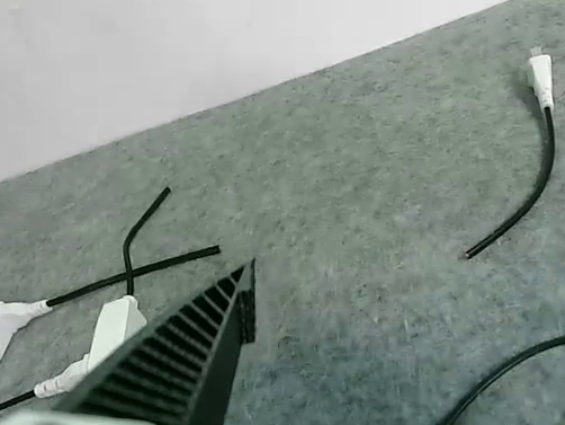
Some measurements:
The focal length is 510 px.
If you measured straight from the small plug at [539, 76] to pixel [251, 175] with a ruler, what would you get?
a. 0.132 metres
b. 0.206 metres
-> b
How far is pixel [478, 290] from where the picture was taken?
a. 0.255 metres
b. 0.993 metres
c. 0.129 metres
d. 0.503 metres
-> a
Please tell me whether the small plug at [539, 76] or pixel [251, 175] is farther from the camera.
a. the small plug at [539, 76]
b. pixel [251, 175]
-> b
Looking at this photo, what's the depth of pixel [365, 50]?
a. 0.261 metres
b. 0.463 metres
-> b
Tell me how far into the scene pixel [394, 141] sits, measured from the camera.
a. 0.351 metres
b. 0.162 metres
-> a
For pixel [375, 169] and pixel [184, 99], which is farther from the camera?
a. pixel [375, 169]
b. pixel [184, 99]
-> b
